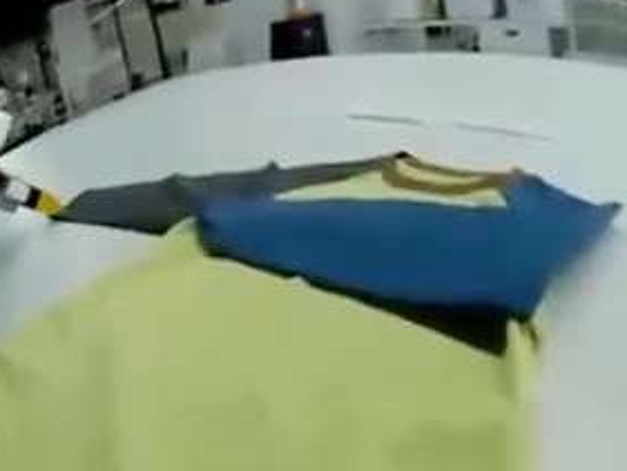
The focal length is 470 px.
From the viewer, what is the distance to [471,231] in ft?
0.928

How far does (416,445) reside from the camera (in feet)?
0.544

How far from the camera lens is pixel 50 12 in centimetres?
450.0

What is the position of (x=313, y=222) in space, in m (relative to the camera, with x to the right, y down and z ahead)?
(0.000, -0.009, 0.336)

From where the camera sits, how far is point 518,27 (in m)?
2.082

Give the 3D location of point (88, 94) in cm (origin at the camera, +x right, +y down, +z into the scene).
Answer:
(-266.1, -169.7, 497.4)

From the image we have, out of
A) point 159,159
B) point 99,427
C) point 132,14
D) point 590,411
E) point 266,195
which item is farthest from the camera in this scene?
point 132,14

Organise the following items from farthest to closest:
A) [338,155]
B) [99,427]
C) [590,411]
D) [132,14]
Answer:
[132,14]
[338,155]
[99,427]
[590,411]

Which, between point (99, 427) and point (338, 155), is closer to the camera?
point (99, 427)

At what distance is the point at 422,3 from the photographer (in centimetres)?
260.9

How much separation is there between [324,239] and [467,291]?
0.113 m

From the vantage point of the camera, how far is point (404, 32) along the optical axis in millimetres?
2816

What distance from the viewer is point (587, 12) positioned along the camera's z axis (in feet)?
5.878

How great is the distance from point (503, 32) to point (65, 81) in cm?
472.8

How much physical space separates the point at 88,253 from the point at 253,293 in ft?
0.726

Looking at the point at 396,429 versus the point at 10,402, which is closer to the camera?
the point at 396,429

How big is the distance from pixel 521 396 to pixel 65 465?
0.710ft

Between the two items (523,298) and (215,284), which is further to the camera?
(215,284)

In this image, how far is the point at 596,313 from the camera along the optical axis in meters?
0.205

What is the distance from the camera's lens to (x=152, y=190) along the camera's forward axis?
0.525 m

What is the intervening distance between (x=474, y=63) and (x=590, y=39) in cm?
149.0

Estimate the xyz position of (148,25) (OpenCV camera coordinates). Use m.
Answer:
(-1.937, -2.442, 4.876)

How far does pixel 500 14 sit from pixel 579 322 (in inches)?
102.08
